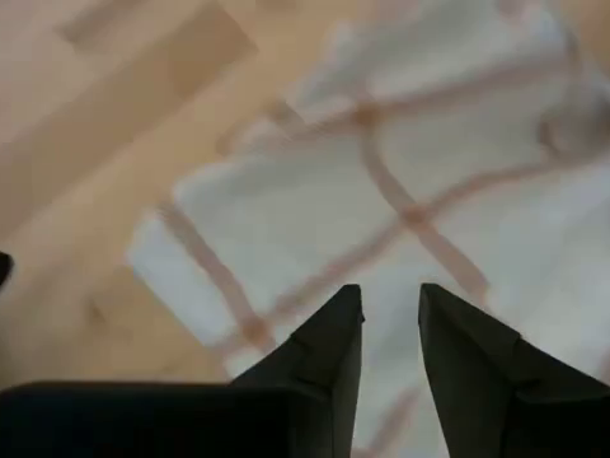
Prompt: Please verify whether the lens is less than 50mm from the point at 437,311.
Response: No.

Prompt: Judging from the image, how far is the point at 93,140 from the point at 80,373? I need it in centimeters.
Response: 12.4cm.

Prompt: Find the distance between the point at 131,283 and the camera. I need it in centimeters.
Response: 22.3cm.

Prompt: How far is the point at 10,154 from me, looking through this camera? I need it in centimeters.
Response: 23.8cm.

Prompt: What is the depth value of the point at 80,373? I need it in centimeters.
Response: 21.6cm.

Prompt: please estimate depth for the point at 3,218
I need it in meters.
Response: 0.232m.

